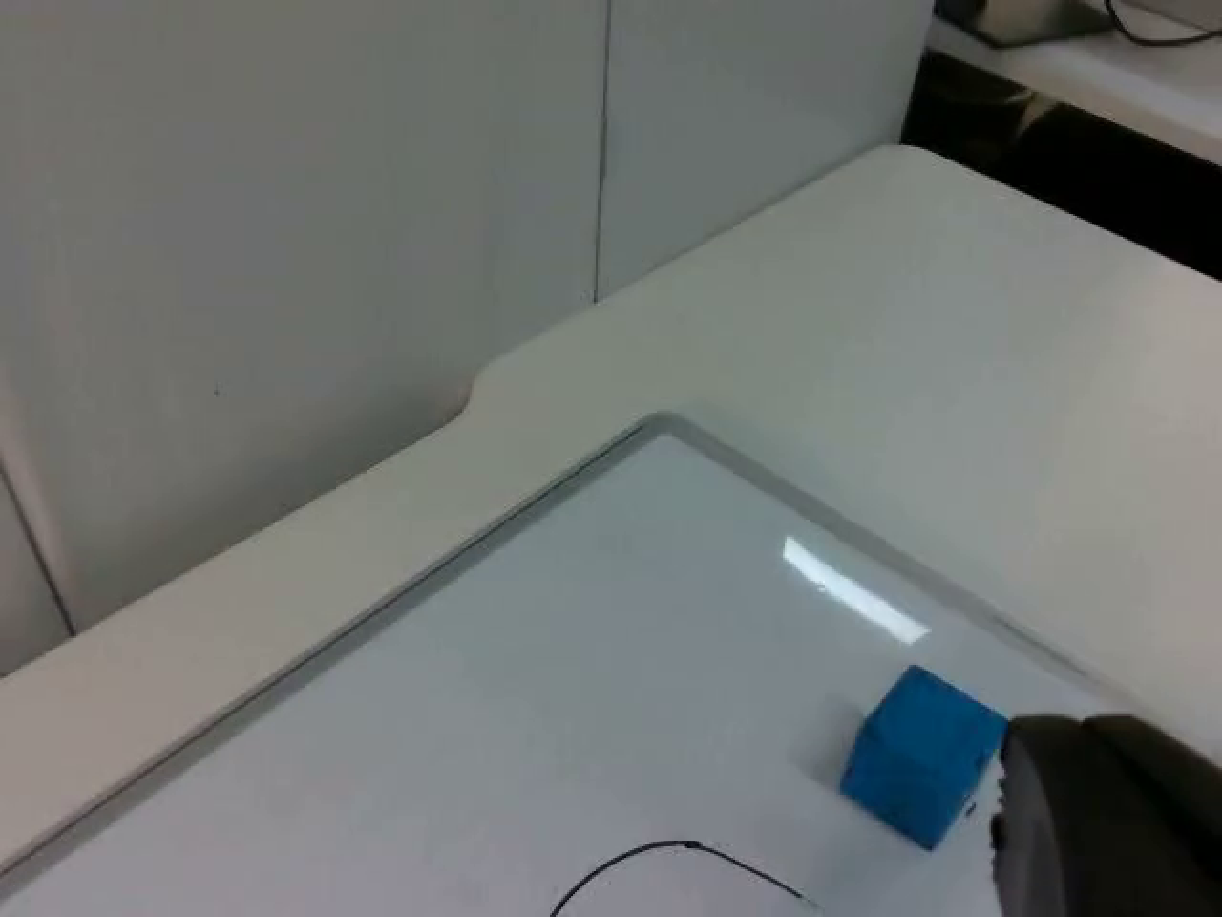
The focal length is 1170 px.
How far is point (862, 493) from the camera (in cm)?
70.5
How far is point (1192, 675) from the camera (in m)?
0.618
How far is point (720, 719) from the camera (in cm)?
57.4
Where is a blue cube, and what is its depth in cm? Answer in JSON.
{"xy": [927, 746], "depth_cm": 51.0}
